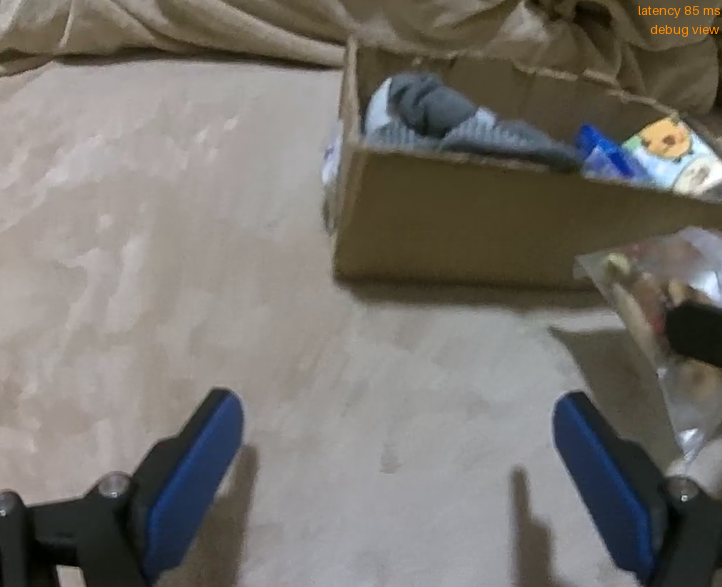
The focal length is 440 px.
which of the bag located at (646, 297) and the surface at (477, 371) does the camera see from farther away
Farther: the surface at (477, 371)
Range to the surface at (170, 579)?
Its depth is about 4.3in.
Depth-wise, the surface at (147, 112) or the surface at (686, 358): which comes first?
The surface at (686, 358) is closer.
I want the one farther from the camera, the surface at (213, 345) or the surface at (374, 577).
The more distant is the surface at (213, 345).
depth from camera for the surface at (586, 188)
It's 5.7in away.
